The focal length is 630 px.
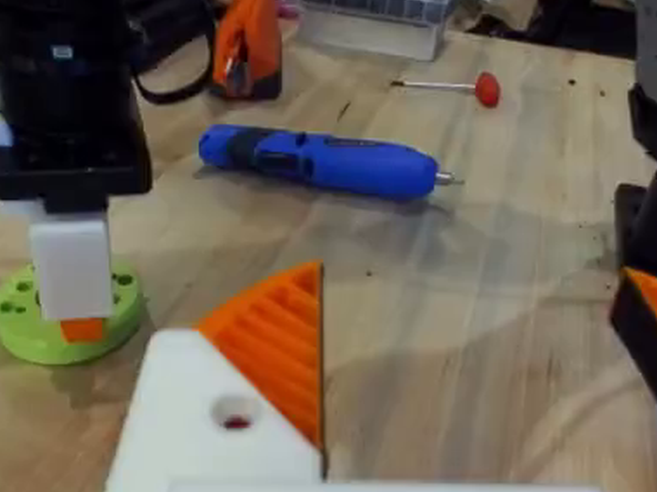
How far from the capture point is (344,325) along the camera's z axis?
1.344ft

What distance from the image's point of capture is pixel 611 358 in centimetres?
40.3

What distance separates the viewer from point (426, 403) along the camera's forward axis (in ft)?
1.187

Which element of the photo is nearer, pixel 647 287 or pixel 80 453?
pixel 647 287

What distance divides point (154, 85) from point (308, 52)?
0.718ft

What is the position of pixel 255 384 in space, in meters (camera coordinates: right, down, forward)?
(-0.017, 0.032, 0.145)

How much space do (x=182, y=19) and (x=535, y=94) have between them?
17.30 inches

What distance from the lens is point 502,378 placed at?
0.382 m

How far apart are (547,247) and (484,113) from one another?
25.1 centimetres

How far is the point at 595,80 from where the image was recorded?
2.658 feet

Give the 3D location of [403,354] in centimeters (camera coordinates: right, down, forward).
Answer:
(4.7, 6.8, 39.3)

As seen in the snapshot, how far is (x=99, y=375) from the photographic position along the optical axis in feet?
1.185

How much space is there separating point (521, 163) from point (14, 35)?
0.478 m

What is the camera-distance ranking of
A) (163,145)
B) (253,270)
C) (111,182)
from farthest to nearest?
(163,145)
(253,270)
(111,182)

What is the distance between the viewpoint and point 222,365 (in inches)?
5.61

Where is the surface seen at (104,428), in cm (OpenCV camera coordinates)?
(-11.9, 9.8, 33.1)

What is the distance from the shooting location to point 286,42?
0.848 metres

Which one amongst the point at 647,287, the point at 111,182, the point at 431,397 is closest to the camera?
the point at 647,287

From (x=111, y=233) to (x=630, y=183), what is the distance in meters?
0.464

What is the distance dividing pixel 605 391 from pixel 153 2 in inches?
24.85

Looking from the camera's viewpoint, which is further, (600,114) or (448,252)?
(600,114)

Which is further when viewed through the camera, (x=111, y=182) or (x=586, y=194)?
(x=586, y=194)

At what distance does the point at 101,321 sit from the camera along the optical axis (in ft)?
1.136
